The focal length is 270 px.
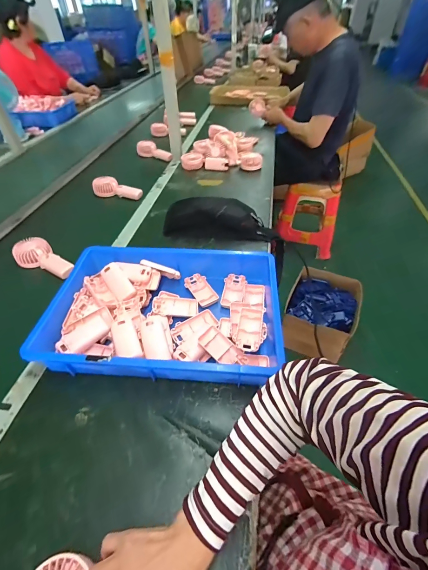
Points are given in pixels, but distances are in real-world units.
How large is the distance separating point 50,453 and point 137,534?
0.21m

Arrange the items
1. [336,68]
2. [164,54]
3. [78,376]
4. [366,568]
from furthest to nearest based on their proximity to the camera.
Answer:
1. [336,68]
2. [164,54]
3. [78,376]
4. [366,568]

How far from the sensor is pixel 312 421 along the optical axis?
0.28 metres

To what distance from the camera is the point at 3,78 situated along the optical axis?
3.914 ft

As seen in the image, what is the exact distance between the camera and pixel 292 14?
3.655 feet

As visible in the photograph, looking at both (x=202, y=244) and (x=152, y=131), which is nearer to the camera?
(x=202, y=244)

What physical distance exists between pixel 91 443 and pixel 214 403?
0.20m

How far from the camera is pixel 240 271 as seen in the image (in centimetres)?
63.9

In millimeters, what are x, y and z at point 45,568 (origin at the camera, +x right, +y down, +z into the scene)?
(-185, 312, 298)

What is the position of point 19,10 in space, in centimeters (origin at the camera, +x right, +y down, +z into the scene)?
(-112.0, -158.0, 156.0)

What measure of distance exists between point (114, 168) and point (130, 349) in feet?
3.12

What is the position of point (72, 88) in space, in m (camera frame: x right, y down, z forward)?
(-1.008, -1.402, 1.931)

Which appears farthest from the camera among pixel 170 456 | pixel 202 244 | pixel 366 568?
pixel 202 244

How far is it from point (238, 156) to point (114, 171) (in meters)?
0.53

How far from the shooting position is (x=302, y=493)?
44.8cm

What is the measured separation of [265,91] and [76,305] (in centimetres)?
196.0

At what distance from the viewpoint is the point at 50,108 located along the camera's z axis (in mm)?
1494

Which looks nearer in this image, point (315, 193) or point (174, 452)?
point (174, 452)

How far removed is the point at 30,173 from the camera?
4.404 feet

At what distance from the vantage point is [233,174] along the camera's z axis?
1.07m

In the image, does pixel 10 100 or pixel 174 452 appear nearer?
pixel 174 452

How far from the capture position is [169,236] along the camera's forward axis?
776 mm

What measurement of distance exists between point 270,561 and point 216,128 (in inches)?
51.21
